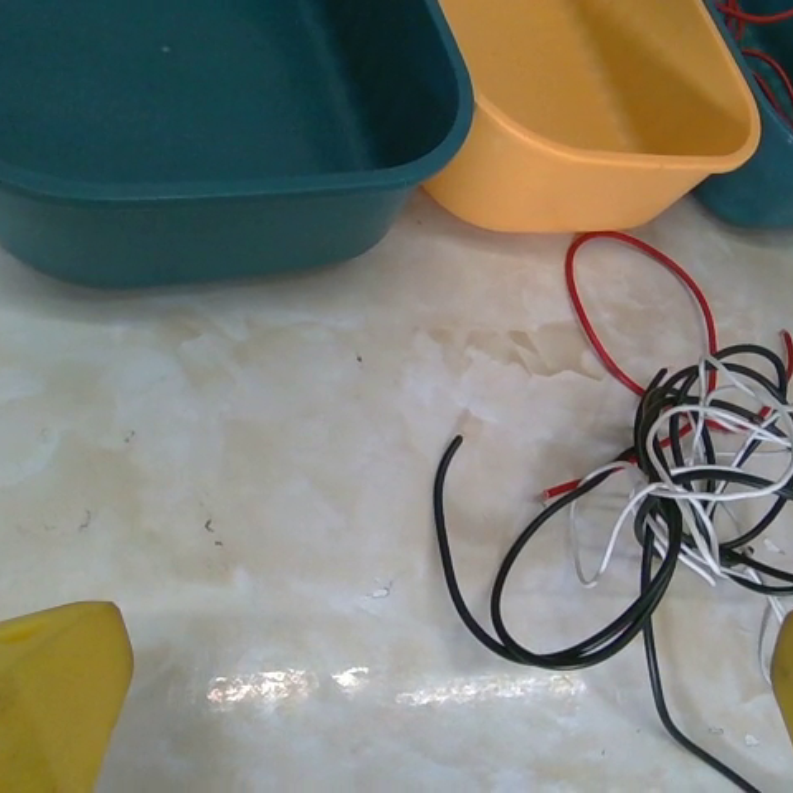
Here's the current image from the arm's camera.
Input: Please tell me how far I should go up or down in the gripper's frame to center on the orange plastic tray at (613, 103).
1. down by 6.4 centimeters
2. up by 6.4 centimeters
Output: 2
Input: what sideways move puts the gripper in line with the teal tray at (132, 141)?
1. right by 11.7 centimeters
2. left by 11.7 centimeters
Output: 2
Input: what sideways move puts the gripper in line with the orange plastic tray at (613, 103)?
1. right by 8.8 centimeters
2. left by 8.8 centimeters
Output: 1
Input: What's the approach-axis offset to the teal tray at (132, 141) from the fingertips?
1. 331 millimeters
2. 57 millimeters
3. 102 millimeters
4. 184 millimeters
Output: 4
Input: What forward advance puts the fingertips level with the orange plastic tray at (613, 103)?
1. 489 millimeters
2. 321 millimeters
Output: 2
